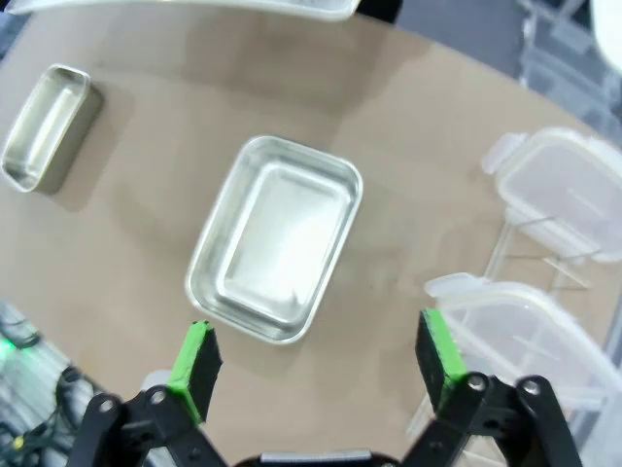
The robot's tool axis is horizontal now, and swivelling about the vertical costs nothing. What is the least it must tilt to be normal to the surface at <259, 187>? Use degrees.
89 deg.

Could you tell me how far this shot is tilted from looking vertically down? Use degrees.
9 deg.

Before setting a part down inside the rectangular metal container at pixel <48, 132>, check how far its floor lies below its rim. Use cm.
5.4 cm.

